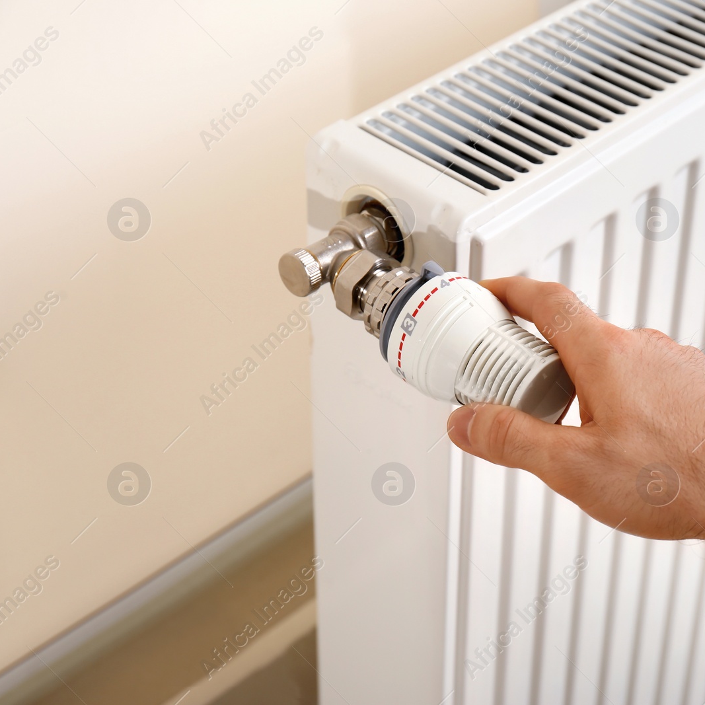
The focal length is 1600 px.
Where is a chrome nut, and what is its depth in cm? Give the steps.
Location: (357, 278)
Edges: (339, 310), (375, 253)
Apparent size = √((375 - 339)² + (310 - 253)²) = 67 px
True size ≈ 2.8 cm
Distance = focal length · true size / apparent size = 1600 · 2.8 / 67 = 66.9 cm
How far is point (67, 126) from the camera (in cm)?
73.7
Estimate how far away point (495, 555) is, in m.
0.79
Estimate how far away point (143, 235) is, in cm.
79.9
